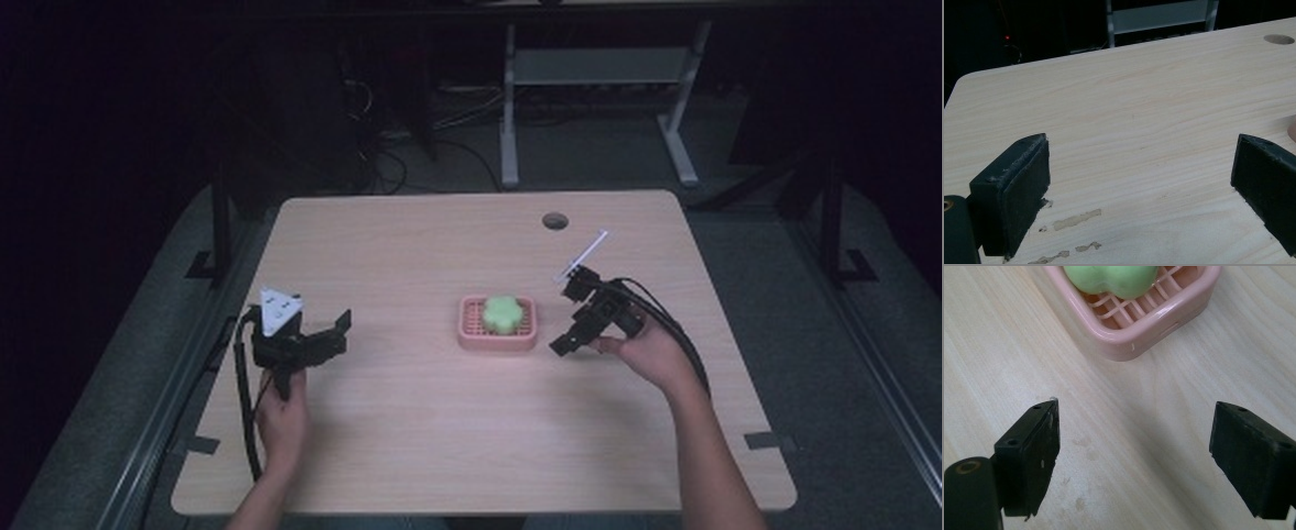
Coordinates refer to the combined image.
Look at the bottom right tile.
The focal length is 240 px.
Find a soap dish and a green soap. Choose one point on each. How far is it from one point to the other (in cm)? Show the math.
Soap dish: at (1143, 317), depth ≈ 12.8 cm
Green soap: at (1112, 278), depth ≈ 12.1 cm
Offset in the image plane ≈ 2.5 cm
Depth offset = 12.8 − 12.1 = 0.7 cm
Total distance = √(offset in the image plane² + depth offset²) = √(2.5² + 0.7²) = 2.6 cm
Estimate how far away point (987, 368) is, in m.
0.171
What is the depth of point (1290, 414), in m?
0.146
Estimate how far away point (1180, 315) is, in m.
0.138
